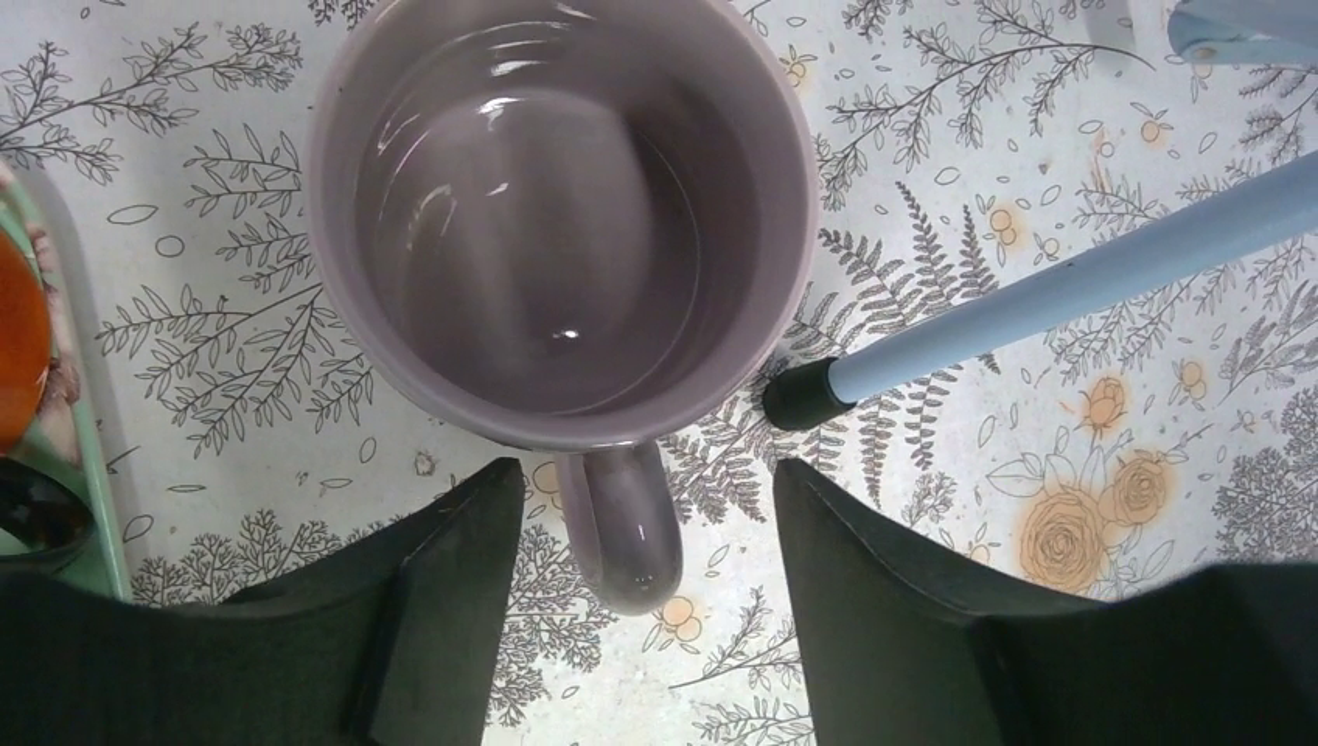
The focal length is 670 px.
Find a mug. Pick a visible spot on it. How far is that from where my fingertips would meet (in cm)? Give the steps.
Where the fingertips would meet: pixel (652, 464), depth ≈ 14.9 cm
Mug: pixel (560, 163), depth ≈ 15.8 cm
Ahead = object depth − fingertip depth = 15.8 − 14.9 = 0.9 cm
Right of the fingertips ≈ -2.2 cm
Down from the fingertips ≈ -7.0 cm
Total distance = √(ahead² + right² + down²) = √(0.9² + (-2.2)² + (-7.0)²) = 7.4 cm
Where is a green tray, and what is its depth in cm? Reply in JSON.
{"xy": [56, 449], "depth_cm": 16.1}
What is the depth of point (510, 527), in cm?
14.3
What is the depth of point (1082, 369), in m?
0.25
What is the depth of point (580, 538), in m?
0.14
